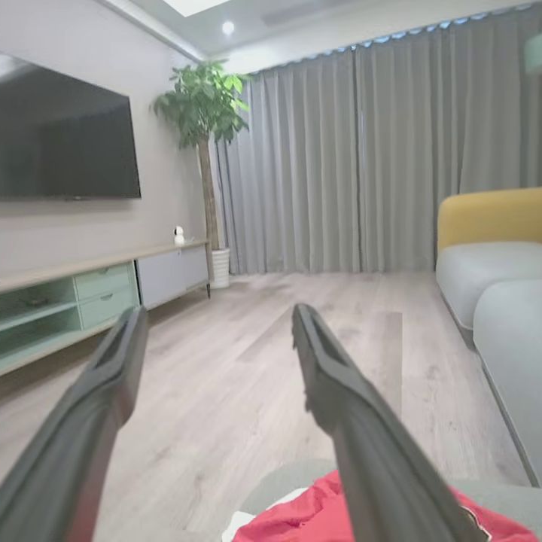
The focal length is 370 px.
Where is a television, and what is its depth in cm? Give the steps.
Location: (44, 135)
Opposite edges: (43, 67), (45, 199)
Size in pixels = sqrt((45 - 43)^2 + (199 - 67)^2) = 132 px
Physical size ≈ 71.4 cm
Distance = focal length * physical size / size in pixels = 370 * 71.4 / 132 = 200.1 cm
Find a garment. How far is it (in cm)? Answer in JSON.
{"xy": [308, 519], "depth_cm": 31.4}
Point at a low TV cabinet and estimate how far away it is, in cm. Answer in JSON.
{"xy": [37, 309], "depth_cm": 178.9}
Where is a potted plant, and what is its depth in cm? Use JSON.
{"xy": [202, 113], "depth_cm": 304.4}
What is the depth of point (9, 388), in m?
1.70
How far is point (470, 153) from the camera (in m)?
3.07
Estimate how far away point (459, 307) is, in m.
1.66
